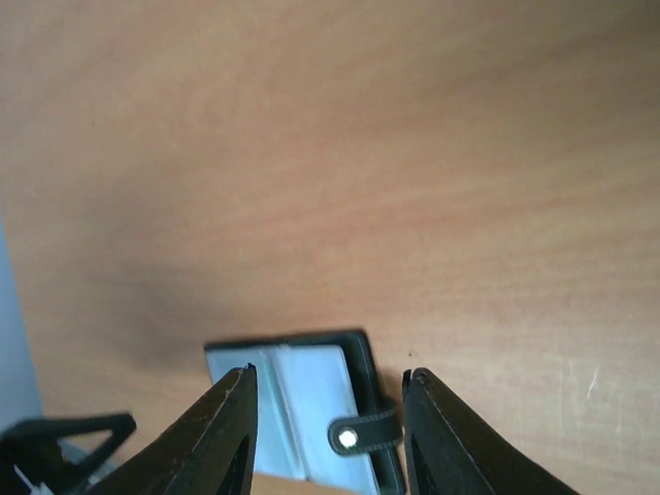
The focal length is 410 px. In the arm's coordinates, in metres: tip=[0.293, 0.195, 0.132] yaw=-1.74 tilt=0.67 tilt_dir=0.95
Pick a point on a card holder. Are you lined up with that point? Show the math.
Card holder: pixel (331, 440)
Where the gripper would land if lowered vertically: (481, 278)
Gap right in the picture: about -0.063 m
Gap up in the picture: about -0.093 m
Picture right, in the arm's axes = (cos(yaw), sin(yaw)) = (cos(-1.74), sin(-1.74)) = (-0.168, -0.986)
Picture up, in the arm's axes = (-sin(yaw), cos(yaw)) = (0.986, -0.168)
Move = gap right * picture right + gap up * picture up = -0.063 * (-0.168, -0.986) + (-0.093) * (0.986, -0.168) = (-0.081, 0.078) m
New position = tip + move = (0.293, 0.195) + (-0.081, 0.078) = (0.212, 0.273) m
Distance to move = sqrt((-0.081)^2 + 0.078^2) = 0.112 m
Lined up (within 0.02 m)? 0.112 >= 0.02, so no
